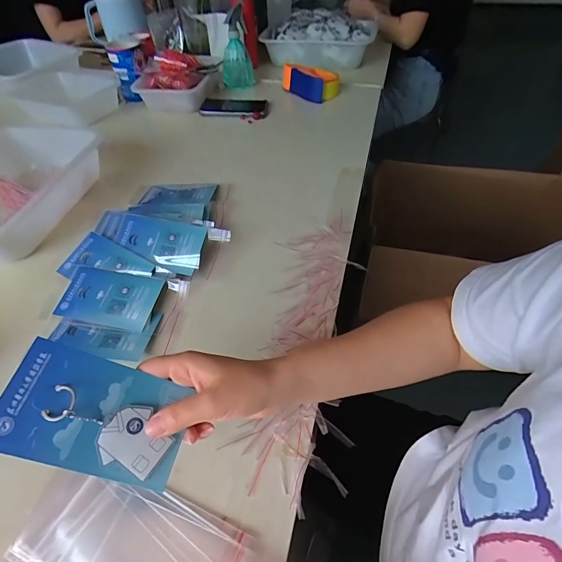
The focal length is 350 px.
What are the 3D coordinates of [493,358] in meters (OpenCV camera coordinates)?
(0.200, 0.073, 0.326)

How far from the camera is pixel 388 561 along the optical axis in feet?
1.209

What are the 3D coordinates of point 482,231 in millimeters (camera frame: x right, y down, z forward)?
(796, -194, 1367)

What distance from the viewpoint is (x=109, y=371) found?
0.928 feet

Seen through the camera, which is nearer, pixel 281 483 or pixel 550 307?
pixel 550 307

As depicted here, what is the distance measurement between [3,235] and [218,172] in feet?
2.058

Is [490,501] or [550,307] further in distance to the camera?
[550,307]

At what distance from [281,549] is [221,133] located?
89.9cm

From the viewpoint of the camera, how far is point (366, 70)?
1061 mm

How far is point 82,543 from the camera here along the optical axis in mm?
310

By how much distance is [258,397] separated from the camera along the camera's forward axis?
0.929 feet

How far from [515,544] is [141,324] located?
417 millimetres

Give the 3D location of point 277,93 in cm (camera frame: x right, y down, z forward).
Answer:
(-1.0, -53.2, 98.6)

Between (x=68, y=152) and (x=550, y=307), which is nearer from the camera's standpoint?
(x=550, y=307)

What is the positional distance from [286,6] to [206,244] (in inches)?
59.01

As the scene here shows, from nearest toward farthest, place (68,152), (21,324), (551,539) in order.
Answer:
(551,539) < (21,324) < (68,152)

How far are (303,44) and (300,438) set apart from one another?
3.491 ft

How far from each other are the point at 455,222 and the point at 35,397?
1439 mm

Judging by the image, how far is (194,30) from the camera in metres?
0.994

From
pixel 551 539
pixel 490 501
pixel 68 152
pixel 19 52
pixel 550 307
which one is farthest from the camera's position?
pixel 19 52

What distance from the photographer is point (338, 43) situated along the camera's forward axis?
98.1 centimetres

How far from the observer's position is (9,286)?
0.534 meters

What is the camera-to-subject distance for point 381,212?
140.6cm
